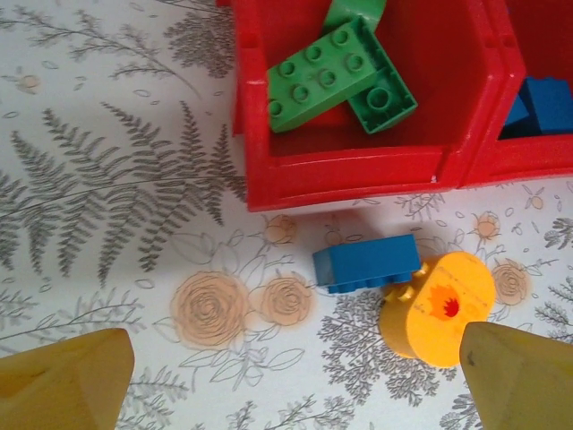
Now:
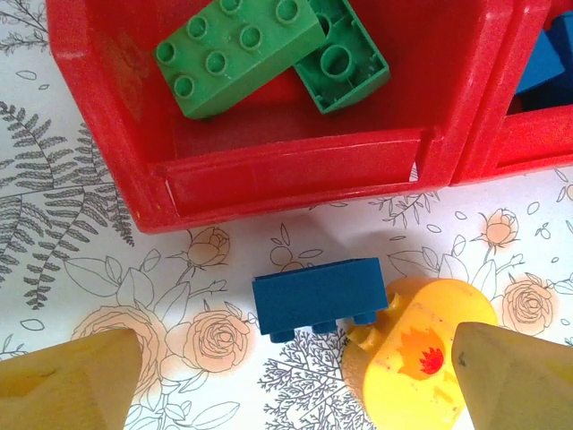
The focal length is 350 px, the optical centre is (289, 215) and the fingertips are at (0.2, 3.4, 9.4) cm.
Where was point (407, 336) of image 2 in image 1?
[434, 289]
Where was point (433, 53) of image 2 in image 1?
[449, 97]
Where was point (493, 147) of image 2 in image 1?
[489, 161]
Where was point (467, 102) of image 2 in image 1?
[473, 130]
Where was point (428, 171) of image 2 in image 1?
[445, 175]
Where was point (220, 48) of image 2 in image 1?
[305, 84]
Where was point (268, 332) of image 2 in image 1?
[337, 283]
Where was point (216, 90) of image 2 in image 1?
[298, 112]
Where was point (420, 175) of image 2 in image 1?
[439, 178]
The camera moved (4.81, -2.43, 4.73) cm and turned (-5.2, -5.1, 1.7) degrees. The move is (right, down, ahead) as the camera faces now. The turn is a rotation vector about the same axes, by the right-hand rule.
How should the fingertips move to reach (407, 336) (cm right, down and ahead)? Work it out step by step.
Match in image 1: (434, 289)
Lens distortion: small
Without the rotation = (434, 289) rotated by (5.2, 5.1, -1.7) degrees = (471, 254)
Parallax in y = 254 - 336 = -82 px
Pixels from centre = 254 - 215 = 39 px
Depth = (focal length · move down - pixels from centre · move ahead) / parallax = (350 · (-2.43) - 39 · 4.73) / (-82) = (-850.5 - 184.47) / (-82) = -1034.97 / (-82) = 12.6 cm
Right of the camera = (x - centre x) · depth / focal length = (407 - 289) · 12.6 / 350 = 4.2 cm
Down from the camera = (y - centre y) · depth / focal length = (336 - 215) · 12.6 / 350 = 4.4 cm
Offset = (right, down, depth) - fingertips = (4.2, 4.4, 12.6) - (0.2, 3.4, 9.4) = (4.0, 1.0, 3.2) cm
Would closing now pinch that exact spot? no
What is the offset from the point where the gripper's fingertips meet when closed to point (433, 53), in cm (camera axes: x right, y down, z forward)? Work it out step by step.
Match in image 1: (449, 97)
Lens distortion: small
Without the rotation = (449, 97) rotated by (5.2, 5.1, -1.7) degrees = (491, 48)
Parallax in x = 491 - 433 = 58 px
Pixels from centre = 491 - 289 = 202 px
Depth = (focal length · move right - pixels from centre · move ahead) / parallax = (350 · 4.81 - 202 · 4.73) / 58 = (1683.5 - 955.46) / 58 = 728.04 / 58 = 12.6 cm
Right of the camera = (x - centre x) · depth / focal length = (433 - 289) · 12.6 / 350 = 5.2 cm
Down from the camera = (y - centre y) · depth / focal length = (53 - 215) · 12.6 / 350 = -5.8 cm
Offset = (right, down, depth) - fingertips = (5.2, -5.8, 12.6) - (0.2, 3.4, 9.4) = (5.0, -9.2, 3.2) cm
Would closing now pinch that exact spot? no
